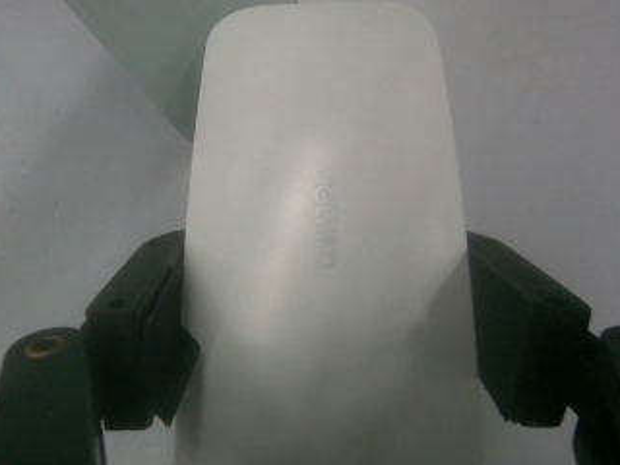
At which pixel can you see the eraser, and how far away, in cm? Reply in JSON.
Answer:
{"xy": [322, 223], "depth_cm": 8.8}

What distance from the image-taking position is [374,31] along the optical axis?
94mm

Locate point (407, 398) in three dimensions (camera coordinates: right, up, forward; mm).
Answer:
(18, -31, 80)

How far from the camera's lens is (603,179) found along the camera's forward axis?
0.494 ft

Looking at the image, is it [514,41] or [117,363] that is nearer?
[117,363]

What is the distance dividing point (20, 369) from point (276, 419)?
44 mm

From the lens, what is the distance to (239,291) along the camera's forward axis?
0.278 ft

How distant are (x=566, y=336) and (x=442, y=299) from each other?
0.022m

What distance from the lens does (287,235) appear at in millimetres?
87

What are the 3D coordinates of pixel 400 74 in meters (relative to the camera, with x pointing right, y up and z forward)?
(0.020, 0.035, 0.094)

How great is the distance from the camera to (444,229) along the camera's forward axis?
88 mm

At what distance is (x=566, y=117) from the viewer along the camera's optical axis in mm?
159

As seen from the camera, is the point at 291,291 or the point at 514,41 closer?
the point at 291,291

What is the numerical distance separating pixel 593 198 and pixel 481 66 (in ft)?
0.203

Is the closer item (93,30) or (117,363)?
(117,363)

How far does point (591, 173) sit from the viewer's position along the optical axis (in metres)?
0.151

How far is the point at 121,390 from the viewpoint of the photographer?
0.217 feet

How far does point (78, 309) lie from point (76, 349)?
7.4cm
